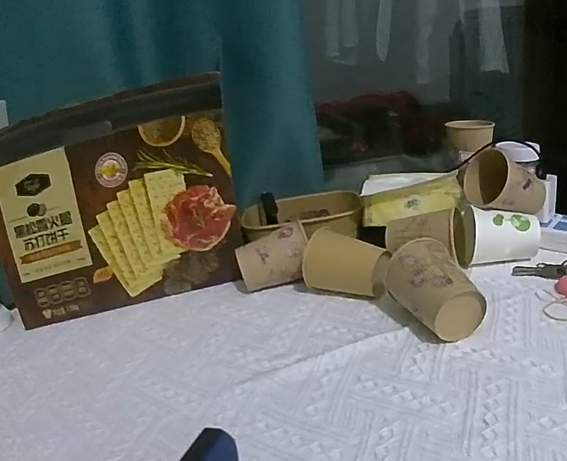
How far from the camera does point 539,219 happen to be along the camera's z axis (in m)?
0.537

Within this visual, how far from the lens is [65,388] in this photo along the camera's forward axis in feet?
1.434

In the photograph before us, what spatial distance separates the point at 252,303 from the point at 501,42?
1.131m

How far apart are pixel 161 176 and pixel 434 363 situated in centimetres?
37.7

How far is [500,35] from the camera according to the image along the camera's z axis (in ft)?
3.989

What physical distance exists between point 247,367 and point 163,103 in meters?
0.316

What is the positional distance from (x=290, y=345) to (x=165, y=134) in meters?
0.286

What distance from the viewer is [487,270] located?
51.3 cm

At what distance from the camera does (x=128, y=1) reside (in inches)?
24.05

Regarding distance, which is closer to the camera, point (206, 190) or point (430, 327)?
point (430, 327)

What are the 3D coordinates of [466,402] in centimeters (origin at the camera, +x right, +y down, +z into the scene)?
(13.3, 12.8, 32.0)

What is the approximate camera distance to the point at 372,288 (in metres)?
0.485

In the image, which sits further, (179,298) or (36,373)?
(179,298)

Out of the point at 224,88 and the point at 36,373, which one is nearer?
the point at 36,373

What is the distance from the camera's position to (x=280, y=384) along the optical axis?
1.276 feet

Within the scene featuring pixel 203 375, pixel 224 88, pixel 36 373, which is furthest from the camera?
pixel 224 88

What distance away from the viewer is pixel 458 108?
1.334m

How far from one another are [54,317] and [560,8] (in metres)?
1.252

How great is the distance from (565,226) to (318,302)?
1.070 ft

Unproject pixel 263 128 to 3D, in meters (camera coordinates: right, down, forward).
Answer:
(-0.032, -0.142, 0.660)

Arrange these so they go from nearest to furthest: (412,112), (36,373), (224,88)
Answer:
(36,373) < (224,88) < (412,112)

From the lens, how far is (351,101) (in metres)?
1.110

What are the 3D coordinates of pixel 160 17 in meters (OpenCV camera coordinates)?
(-0.194, -0.306, 0.632)
